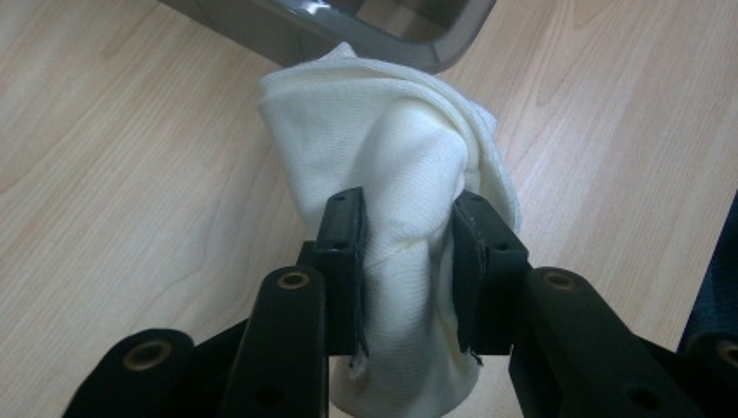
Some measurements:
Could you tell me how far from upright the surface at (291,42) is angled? ~5 degrees
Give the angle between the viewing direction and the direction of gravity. ~9 degrees
